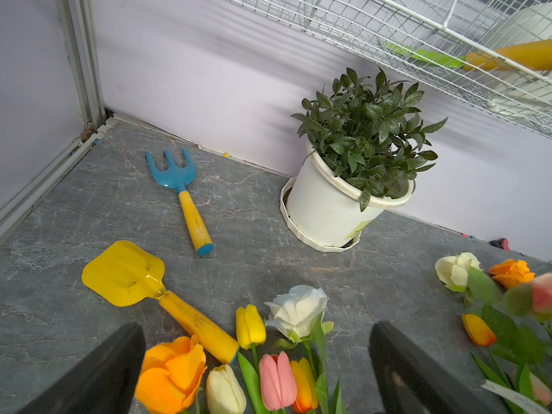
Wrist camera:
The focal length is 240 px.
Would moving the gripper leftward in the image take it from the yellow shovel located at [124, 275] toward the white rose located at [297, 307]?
no

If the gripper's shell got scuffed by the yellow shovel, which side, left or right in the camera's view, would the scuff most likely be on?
left

